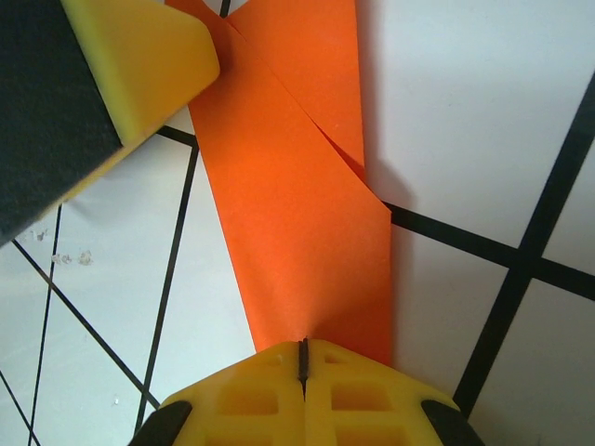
Tell me the distance between the spot at pixel x=234, y=138 and the spot at pixel x=256, y=142. (in m) 0.009 metres
I need the actual distance from the spot at pixel x=69, y=302 to the spot at pixel x=564, y=350, not the on-screen one. (in m) 0.205 metres
what is distance of the spot at pixel x=131, y=137 to the camera
(in m) 0.082 metres
Would you say the spot at pixel x=234, y=138 lies more than 0.2 metres from where the camera is? No
Please give distance of the spot at pixel x=351, y=378 from the spot at pixel x=436, y=45. (in m) 0.070 metres
Say how much deeper the spot at pixel x=69, y=302 sits than the spot at pixel x=436, y=45. (in m) 0.111 metres
